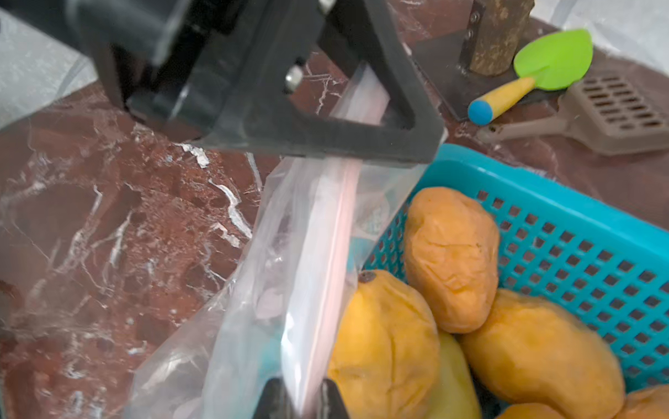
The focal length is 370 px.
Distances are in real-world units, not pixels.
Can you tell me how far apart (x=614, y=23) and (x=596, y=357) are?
43.7 cm

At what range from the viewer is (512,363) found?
0.246 m

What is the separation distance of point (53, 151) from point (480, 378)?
0.488m

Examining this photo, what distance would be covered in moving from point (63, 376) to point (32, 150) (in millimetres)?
275

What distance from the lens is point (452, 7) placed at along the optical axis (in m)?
0.544

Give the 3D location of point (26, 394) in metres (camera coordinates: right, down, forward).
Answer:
(-0.244, 0.136, 0.279)

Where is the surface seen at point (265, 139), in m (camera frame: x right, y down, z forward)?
(-0.017, -0.016, 0.085)

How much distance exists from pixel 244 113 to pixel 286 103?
0.040 ft

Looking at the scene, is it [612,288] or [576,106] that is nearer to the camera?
[612,288]

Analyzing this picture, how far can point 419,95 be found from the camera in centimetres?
12.4

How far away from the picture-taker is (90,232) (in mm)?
353

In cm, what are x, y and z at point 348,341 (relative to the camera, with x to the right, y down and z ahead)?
(0.5, 5.6, 17.9)

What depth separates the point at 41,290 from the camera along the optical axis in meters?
0.323

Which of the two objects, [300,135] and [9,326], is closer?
[300,135]

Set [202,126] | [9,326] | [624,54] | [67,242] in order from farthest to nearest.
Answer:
[624,54] > [67,242] > [9,326] > [202,126]

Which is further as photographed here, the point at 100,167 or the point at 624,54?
the point at 624,54

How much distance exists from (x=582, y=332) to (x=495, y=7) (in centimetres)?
30.0

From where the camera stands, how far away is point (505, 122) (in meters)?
0.421

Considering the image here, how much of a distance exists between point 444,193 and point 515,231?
0.209 ft

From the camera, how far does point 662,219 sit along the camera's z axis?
36.1 cm

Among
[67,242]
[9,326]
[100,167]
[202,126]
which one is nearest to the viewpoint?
[202,126]

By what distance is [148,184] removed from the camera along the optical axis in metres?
0.384

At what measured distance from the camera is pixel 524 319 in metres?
0.253
